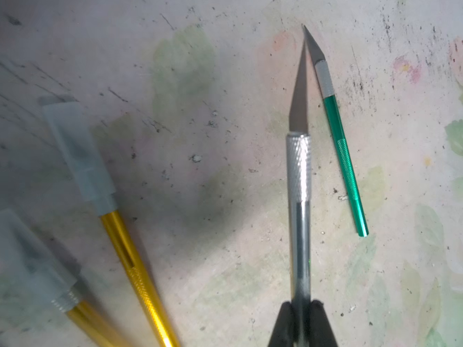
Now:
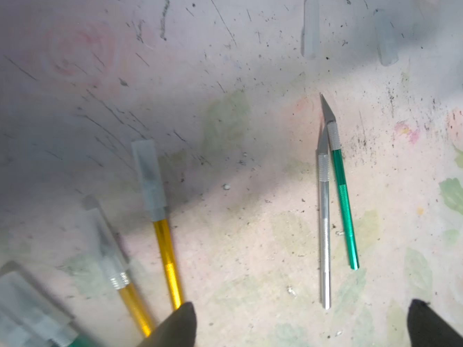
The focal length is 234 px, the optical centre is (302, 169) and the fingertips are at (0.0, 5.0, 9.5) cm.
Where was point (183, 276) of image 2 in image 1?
[157, 279]
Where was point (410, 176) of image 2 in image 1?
[414, 122]
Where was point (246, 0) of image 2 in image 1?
out of view
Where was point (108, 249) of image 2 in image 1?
[38, 262]
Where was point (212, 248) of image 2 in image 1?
[189, 239]
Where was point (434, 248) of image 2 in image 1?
[443, 200]
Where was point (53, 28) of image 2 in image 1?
out of view
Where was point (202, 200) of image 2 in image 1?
[166, 179]
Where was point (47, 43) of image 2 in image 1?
out of view
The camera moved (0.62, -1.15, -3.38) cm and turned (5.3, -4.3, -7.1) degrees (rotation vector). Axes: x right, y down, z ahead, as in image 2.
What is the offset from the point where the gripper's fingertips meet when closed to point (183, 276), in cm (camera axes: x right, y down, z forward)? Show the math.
Match in image 1: (157, 279)
Lens distortion: small
With the camera's turn undone = (157, 279) rotated by (-5.3, 4.3, 7.1) degrees = (161, 283)
Shift in x = 161 - 183 = -22 px
Pixels from centre = 161 - 302 = -141 px
Depth = (focal length · move right - pixels from centre · move ahead) / shift = (234 · 0.62 - (-141) · (-3.38)) / (-22) = (145.08 - 476.58) / (-22) = -331.5 / (-22) = 15.1 cm
Right of the camera ≈ -7.6 cm
Down from the camera ≈ 6.4 cm
Offset = (right, down, depth) - fingertips = (-7.6, 6.4, 15.1) - (0.0, 5.0, 9.5) = (-7.6, 1.4, 5.6) cm
Between the fingers? no
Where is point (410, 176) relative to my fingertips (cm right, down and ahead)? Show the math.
Match in image 1: (414, 122)
Lens distortion: small
With the camera's turn undone = (414, 122) rotated by (-5.3, 4.3, 7.1) degrees = (439, 158)
Shift in x = 439 - 410 = 29 px
Pixels from centre = 439 - 302 = 137 px
Depth = (focal length · move right - pixels from centre · move ahead) / shift = (234 · 0.62 - 137 · (-3.38)) / 29 = (145.08 - (-463.06)) / 29 = 608.14 / 29 = 21.0 cm
Right of the camera = (x - centre x) · depth / focal length = (410 - 302) · 21.0 / 234 = 9.7 cm
Down from the camera = (y - centre y) · depth / focal length = (176 - 169) · 21.0 / 234 = 0.6 cm
Offset = (right, down, depth) - fingertips = (9.7, 0.6, 21.0) - (0.0, 5.0, 9.5) = (9.7, -4.4, 11.5) cm
Between the fingers? no
